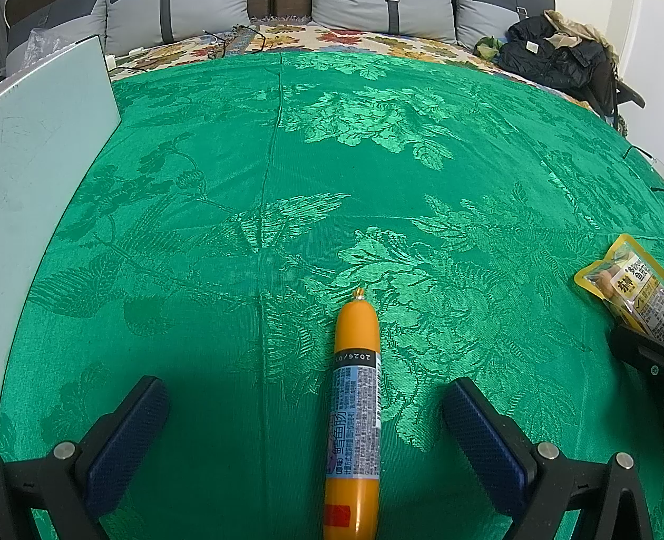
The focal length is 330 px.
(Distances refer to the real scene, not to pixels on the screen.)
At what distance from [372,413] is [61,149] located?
9.64 inches

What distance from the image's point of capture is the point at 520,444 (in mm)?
66

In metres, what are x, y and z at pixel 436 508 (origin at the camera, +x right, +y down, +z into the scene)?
(0.038, 0.080, 0.086)

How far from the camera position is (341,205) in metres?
0.18

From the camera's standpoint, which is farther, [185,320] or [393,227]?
[393,227]

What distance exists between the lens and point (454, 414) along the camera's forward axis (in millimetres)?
99

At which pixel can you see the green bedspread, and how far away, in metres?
(300,162), 0.201 metres

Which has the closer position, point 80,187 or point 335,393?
point 335,393

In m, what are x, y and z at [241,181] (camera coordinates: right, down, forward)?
(-0.053, -0.053, 0.185)

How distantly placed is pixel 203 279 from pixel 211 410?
0.198 ft

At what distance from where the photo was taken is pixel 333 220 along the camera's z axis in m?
0.17

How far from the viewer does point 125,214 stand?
16.4 centimetres

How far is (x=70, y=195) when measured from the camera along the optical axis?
0.562ft

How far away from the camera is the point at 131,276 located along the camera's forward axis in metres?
0.14

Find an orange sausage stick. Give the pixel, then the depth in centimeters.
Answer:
(352, 426), 9.0 centimeters

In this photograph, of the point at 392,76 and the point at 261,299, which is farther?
the point at 392,76

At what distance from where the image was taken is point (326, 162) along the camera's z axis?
20.3cm

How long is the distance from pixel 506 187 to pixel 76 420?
28.2 cm

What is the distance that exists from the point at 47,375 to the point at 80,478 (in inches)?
3.45
